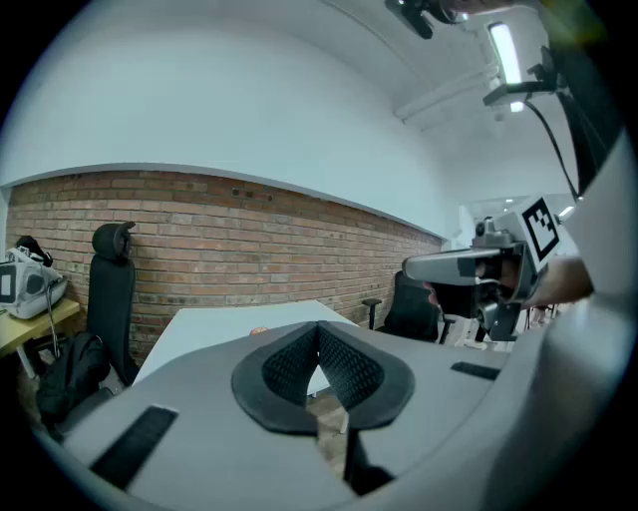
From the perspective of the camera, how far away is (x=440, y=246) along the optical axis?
230.0 cm

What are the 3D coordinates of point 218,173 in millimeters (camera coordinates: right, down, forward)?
(-456, -369, 576)

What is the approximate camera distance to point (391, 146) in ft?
3.85

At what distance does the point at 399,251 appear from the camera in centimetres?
149.6

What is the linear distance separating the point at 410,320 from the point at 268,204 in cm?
143.2

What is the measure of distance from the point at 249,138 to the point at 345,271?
1.02 m

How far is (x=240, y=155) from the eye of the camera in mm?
576

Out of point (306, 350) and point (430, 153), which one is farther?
point (430, 153)

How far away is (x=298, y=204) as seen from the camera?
89.0cm

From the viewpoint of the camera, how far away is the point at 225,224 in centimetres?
68.9

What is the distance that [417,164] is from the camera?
1.47 m

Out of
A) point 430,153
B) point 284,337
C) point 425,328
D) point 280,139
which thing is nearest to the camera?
point 284,337

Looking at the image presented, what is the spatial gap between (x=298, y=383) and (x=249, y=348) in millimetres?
43

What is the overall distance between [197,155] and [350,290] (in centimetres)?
124.8

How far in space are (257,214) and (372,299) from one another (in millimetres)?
1021

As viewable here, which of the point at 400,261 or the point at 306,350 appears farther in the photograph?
the point at 400,261

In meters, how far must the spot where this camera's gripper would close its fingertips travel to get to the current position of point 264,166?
0.75

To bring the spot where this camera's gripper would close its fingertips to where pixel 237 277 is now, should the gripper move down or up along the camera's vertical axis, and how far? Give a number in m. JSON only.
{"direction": "down", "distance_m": 0.080}

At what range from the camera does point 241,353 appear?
0.07 m

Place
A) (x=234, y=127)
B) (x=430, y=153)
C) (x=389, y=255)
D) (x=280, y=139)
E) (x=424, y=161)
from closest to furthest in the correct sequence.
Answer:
1. (x=234, y=127)
2. (x=280, y=139)
3. (x=389, y=255)
4. (x=424, y=161)
5. (x=430, y=153)

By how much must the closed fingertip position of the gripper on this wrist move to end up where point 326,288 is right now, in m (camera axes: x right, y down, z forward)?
(0.055, 0.198, 0.911)

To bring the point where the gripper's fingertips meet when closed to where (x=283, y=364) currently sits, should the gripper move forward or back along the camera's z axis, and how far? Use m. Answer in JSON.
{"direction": "back", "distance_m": 0.032}

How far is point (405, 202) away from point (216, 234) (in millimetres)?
1546

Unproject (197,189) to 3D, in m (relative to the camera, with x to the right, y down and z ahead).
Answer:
(-0.594, -0.316, 0.600)

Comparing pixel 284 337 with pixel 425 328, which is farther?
pixel 425 328

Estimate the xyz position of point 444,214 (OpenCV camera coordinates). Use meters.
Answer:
(2.115, -0.644, 2.034)

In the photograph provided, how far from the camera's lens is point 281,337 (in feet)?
0.30
